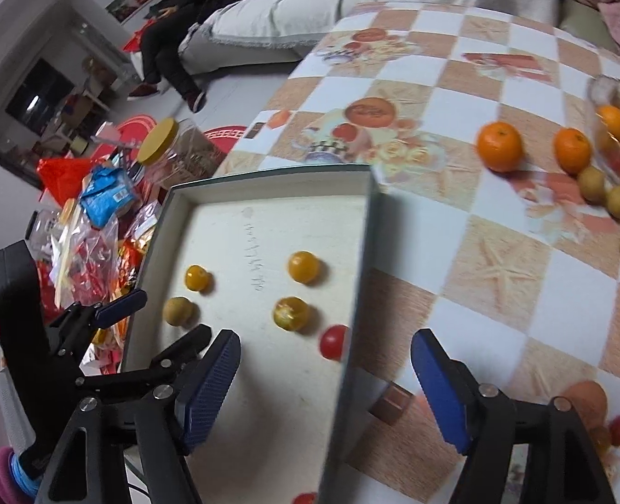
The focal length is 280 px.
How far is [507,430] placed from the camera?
50mm

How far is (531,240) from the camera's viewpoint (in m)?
0.147

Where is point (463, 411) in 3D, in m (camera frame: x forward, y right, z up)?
(0.063, 0.044, -0.046)

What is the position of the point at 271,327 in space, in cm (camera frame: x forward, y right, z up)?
(19.8, -2.8, -5.4)

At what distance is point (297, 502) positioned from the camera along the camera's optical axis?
131 millimetres

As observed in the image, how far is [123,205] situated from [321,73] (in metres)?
0.504

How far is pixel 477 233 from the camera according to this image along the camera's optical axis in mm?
166

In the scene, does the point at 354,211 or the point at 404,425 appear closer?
the point at 404,425

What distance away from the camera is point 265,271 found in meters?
0.217

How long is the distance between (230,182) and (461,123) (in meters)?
0.206

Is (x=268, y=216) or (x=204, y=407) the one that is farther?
(x=268, y=216)

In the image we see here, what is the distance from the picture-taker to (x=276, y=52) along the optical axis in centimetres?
103.8

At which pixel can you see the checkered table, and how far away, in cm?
(492, 269), 15.4 cm

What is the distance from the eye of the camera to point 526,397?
0.116 m

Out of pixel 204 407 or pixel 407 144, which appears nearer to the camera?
pixel 204 407

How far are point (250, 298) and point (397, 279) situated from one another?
0.110 meters

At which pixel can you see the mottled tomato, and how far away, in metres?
[290, 313], 0.174 metres

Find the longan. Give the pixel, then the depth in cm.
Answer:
(178, 311), 21.9 cm

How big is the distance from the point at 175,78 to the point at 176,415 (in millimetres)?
1975

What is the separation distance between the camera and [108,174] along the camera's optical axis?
0.534 m
